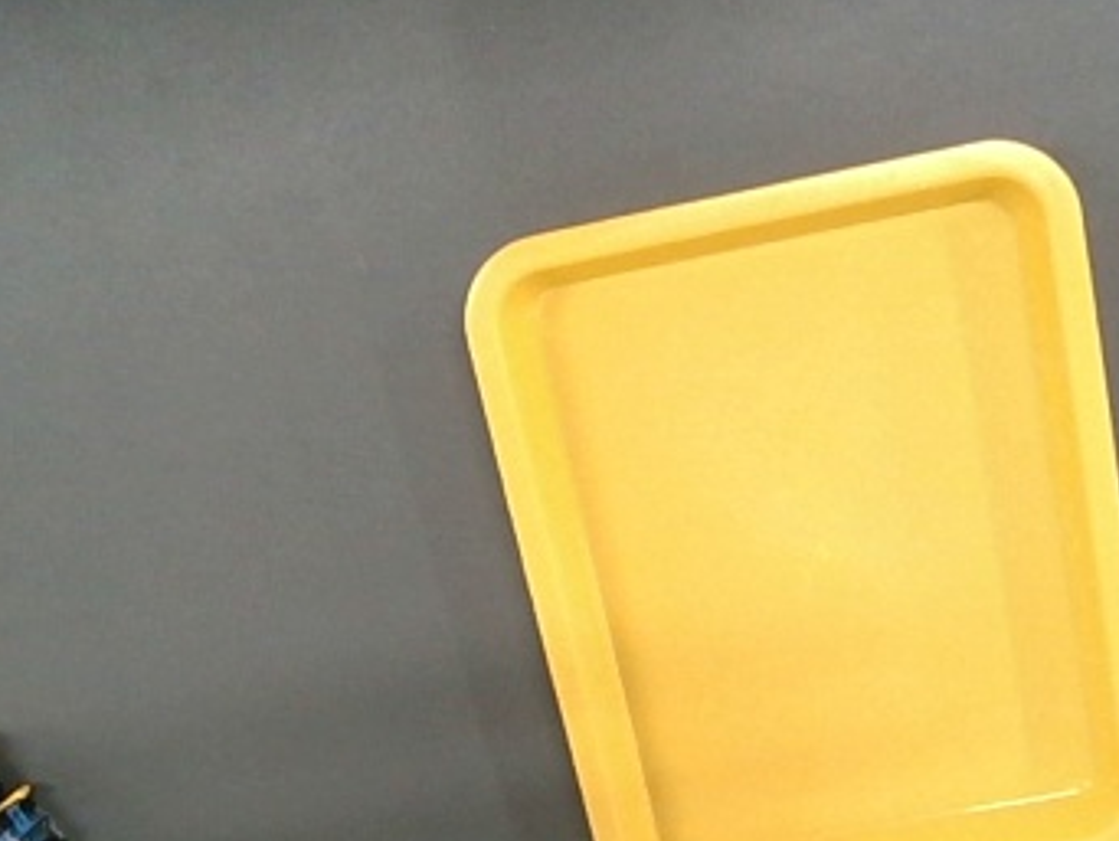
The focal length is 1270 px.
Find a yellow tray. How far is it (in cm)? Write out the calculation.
Location: (803, 413)
Edge pixels: (531, 588), (1115, 491)
Size in the image = sqrt((1115 - 531)^2 + (588 - 491)^2) = 592 px
Actual size ≈ 26.4 cm
Distance from the camera = focal length * actual size / size in the image = 1270 * 26.4 / 592 = 56.6 cm
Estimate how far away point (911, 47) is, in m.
0.542
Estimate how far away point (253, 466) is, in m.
0.605
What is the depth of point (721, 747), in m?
0.621
